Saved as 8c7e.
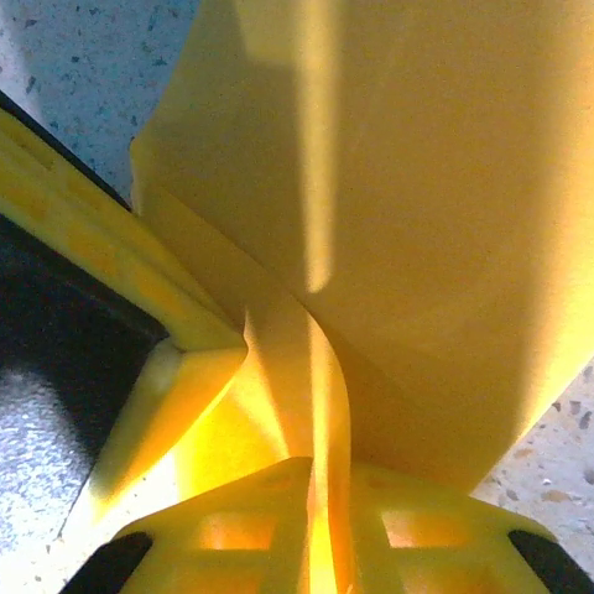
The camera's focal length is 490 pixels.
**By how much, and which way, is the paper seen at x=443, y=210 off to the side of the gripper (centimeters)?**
2.0cm to the right.

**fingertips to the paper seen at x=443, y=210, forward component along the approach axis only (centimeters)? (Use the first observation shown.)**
1.4cm.

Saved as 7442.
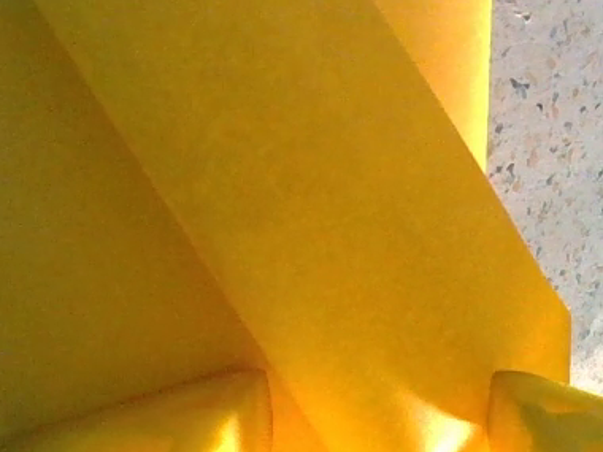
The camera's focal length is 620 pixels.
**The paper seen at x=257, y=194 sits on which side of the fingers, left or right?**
Left.

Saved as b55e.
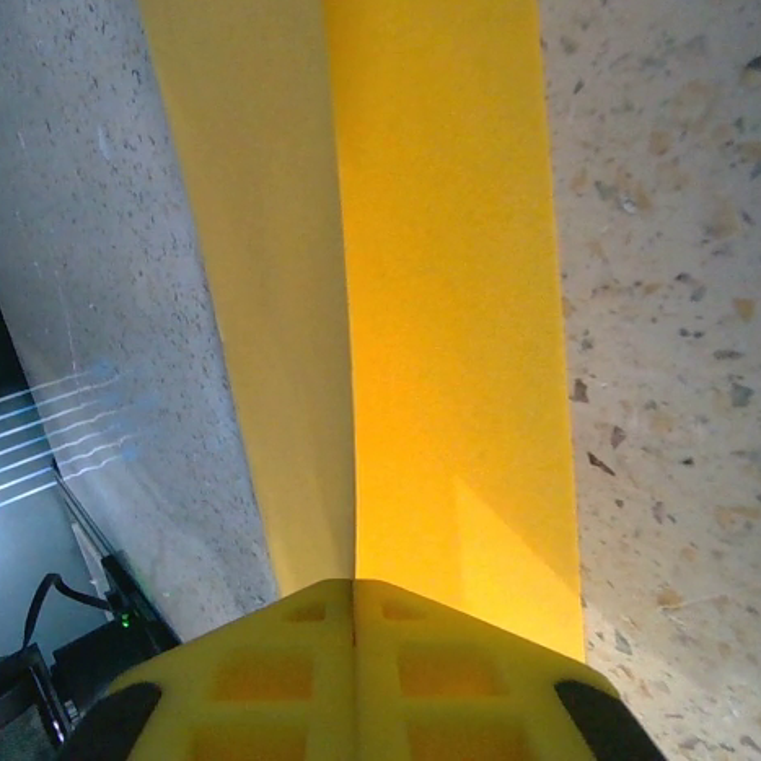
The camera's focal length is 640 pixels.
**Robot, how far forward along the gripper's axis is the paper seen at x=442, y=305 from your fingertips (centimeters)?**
2.3cm.

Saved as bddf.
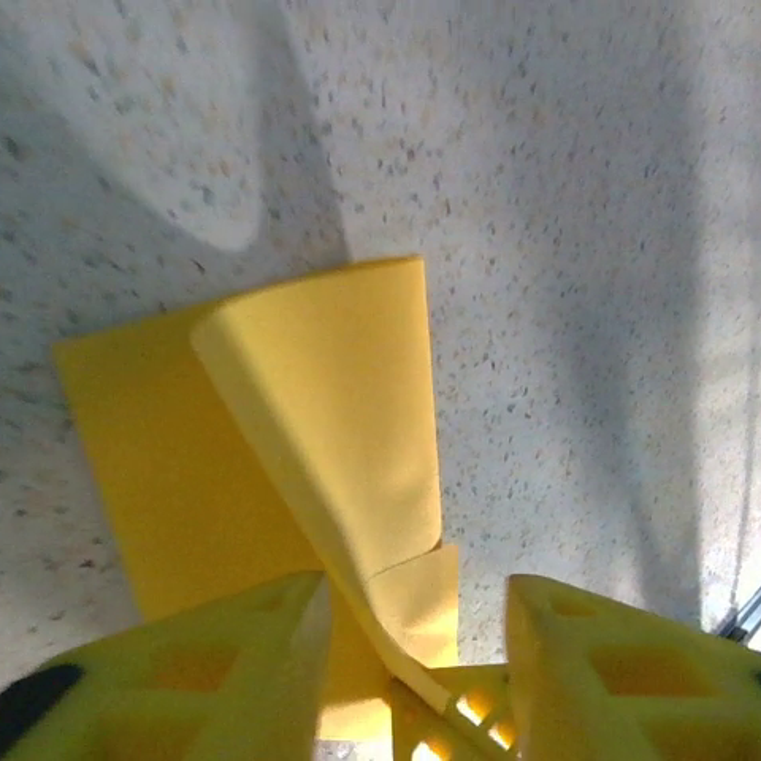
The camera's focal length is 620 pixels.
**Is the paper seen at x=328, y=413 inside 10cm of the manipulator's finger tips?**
Yep.

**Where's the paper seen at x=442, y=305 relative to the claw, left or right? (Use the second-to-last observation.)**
Right.

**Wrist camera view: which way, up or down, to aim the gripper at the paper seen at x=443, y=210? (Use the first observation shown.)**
Up.

